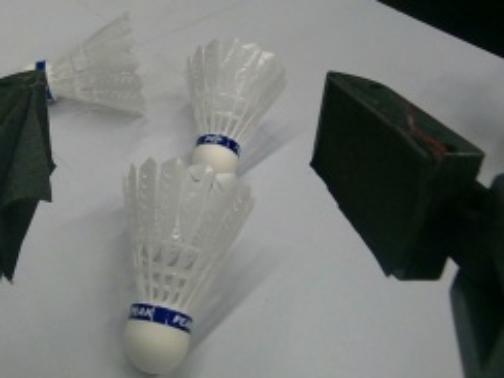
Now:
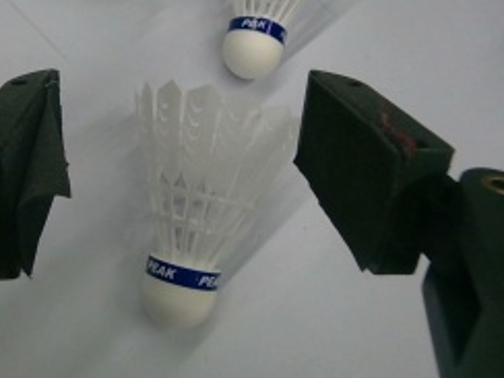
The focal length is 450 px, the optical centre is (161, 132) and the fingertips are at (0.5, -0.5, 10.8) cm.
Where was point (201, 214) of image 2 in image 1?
[173, 260]
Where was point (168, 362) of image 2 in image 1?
out of view
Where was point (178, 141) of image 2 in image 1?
[155, 200]
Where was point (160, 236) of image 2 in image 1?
[139, 286]
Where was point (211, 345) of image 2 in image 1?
out of view
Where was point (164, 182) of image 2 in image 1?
[143, 238]
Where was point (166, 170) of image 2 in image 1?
[145, 227]
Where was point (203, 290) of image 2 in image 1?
[177, 328]
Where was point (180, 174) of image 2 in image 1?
[156, 228]
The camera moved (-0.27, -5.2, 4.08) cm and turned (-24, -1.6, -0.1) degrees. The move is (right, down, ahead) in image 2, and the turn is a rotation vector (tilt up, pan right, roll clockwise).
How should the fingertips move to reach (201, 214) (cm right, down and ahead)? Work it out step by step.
In image 1: (173, 260)
Lens distortion: small
With the camera's turn undone = (173, 260) rotated by (24, 1.6, 0.1) degrees = (185, 68)
Parallax in y = 68 - 214 = -146 px
Pixels from centre = 68 - 132 = -64 px
Depth = (focal length * move down - pixels from centre * move ahead) / parallax = (450 * (-5.2) - (-64) * 4.08) / (-146) = (-2340 - (-261.12)) / (-146) = -2078.88 / (-146) = 14.2 cm
Right of the camera = (x - centre x) * depth / focal length = (201 - 161) * 14.2 / 450 = 1.3 cm
Down from the camera = (y - centre y) * depth / focal length = (214 - 132) * 14.2 / 450 = 2.6 cm
From the fingertips = (right, down, depth) - fingertips = (1.3, 2.6, 14.2) - (0.5, -0.5, 10.8) = (0.8, 3.1, 3.4) cm
Between the fingers? no
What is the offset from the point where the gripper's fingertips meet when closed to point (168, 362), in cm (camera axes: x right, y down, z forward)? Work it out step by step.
In image 1: out of view, so can't triangulate
Depth by eye: about 15.7 cm
Right of the camera = (x - centre x) * depth / focal length = (168 - 161) * 15.7 / 450 = 0.2 cm
Down from the camera = (y - centre y) * depth / focal length = (362 - 132) * 15.7 / 450 = 8.0 cm
From the fingertips = (right, down, depth) - fingertips = (0.2, 8.0, 15.7) - (0.5, -0.5, 10.8) = (-0.3, 8.5, 4.9) cm
Between the fingers? no
